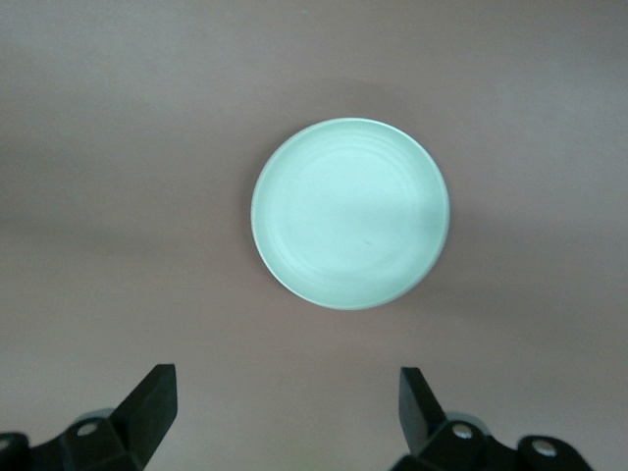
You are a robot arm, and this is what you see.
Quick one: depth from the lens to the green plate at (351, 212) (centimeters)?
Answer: 45.5
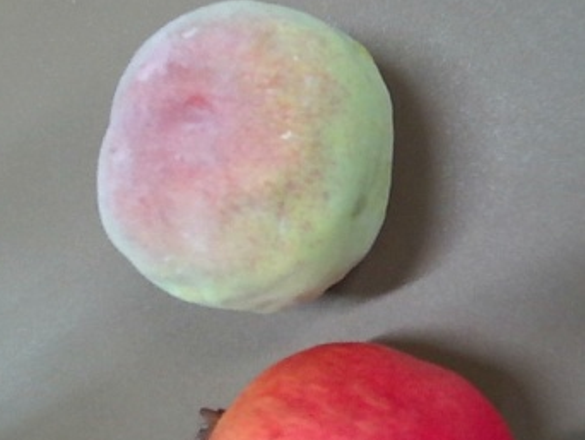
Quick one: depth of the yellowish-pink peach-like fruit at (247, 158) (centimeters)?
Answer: 14.1
